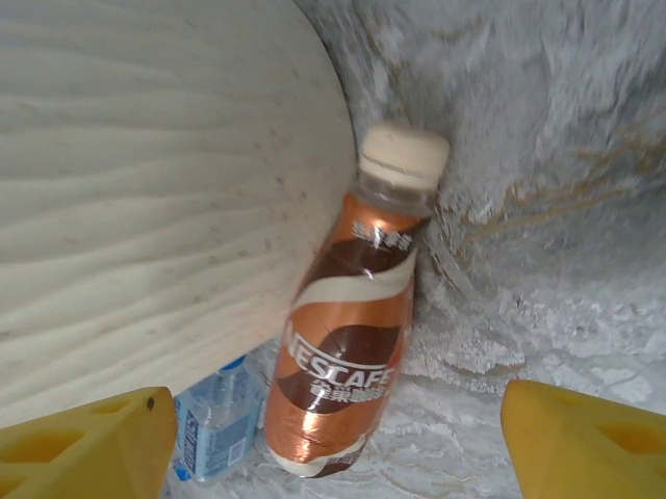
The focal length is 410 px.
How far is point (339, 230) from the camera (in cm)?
16.5
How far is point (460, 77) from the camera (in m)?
0.15
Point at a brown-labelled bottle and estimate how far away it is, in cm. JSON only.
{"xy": [348, 332], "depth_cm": 16.1}
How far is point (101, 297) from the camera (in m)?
0.12
